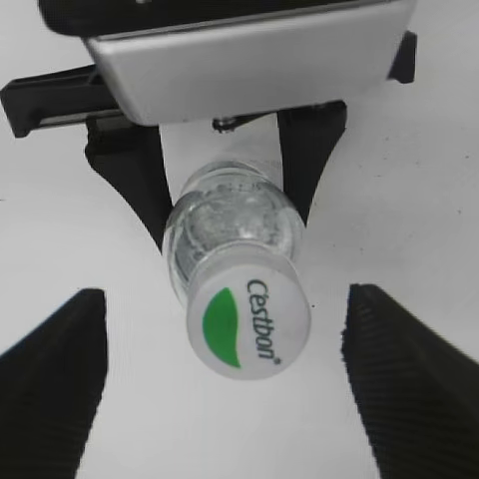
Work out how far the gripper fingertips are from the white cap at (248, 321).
0.5 cm.
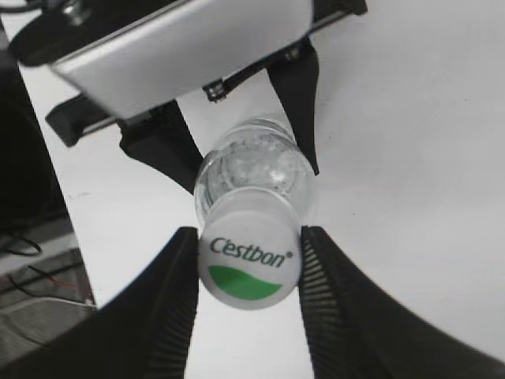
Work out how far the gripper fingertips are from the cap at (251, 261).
1.2 cm.
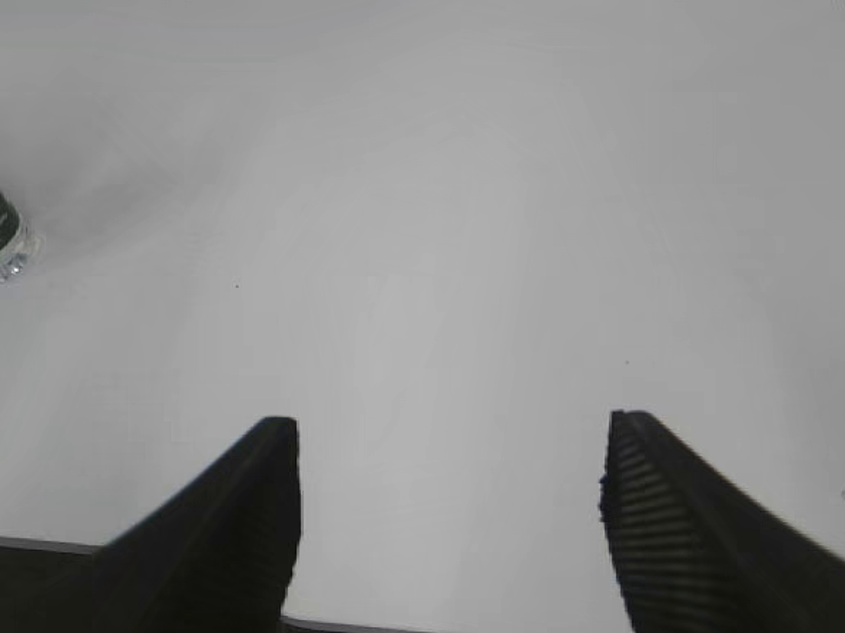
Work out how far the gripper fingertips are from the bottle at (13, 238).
40.0 cm.
